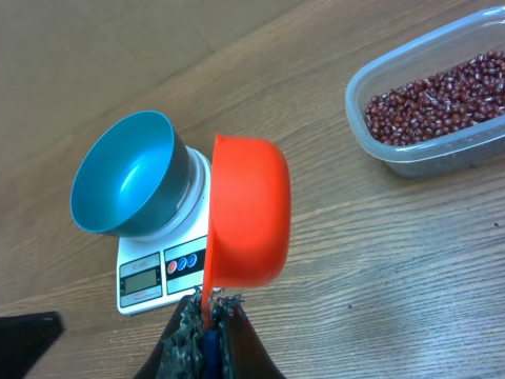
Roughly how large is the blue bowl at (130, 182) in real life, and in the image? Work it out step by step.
Physical span ~ 15.6 cm
Opposite edges: (107, 234), (161, 114)
Span in the image = sqrt((161 - 107)**2 + (234 - 114)**2) = 132 px
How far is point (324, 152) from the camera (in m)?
0.393
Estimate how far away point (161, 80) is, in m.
0.662
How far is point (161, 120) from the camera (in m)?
0.419
